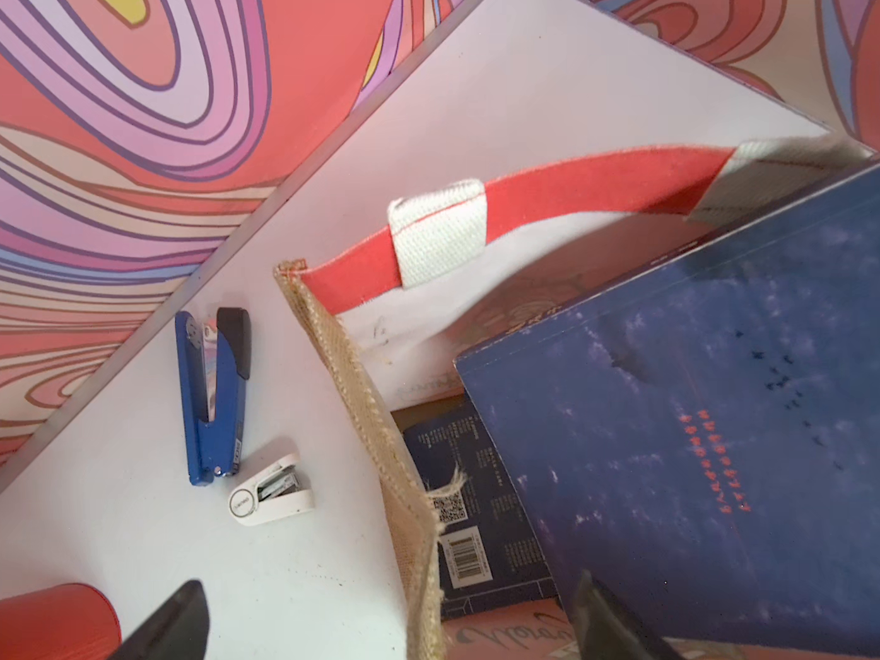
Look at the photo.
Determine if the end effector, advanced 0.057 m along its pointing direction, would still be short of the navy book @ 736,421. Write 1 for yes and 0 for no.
1
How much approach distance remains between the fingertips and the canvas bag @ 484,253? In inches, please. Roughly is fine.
5 in
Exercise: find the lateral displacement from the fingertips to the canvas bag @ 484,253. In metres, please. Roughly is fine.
Right 0.04 m
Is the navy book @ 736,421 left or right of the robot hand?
Right
